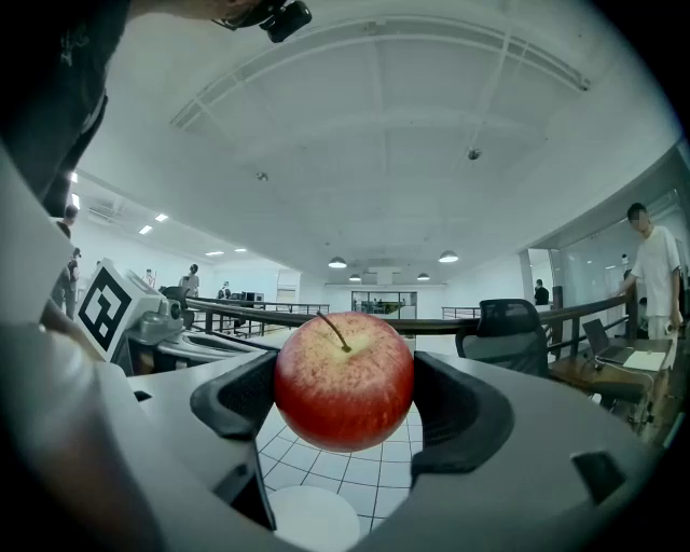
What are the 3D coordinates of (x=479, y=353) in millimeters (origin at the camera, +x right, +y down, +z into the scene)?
(596, 360, 541)

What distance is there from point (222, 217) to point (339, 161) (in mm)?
2359

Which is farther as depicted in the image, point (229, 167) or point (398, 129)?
point (229, 167)

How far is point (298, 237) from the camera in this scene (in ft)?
14.946

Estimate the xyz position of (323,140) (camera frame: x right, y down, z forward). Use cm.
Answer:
(-30.5, -207.3, 215.5)

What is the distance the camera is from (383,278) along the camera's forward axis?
6.212 meters

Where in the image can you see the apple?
(345,381)

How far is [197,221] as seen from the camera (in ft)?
6.999

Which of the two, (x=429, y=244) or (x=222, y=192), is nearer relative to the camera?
(x=222, y=192)

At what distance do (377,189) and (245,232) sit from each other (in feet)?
9.692

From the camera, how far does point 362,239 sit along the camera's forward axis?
5.050 m

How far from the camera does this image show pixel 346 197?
11.178 feet

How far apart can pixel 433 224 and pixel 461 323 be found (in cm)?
414.7

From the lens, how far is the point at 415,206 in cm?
349.2

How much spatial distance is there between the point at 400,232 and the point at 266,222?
3.592 meters

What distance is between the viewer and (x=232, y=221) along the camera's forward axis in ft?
8.947

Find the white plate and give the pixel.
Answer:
[309, 518]

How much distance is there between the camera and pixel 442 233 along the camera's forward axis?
14.129 feet

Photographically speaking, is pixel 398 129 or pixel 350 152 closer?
pixel 398 129
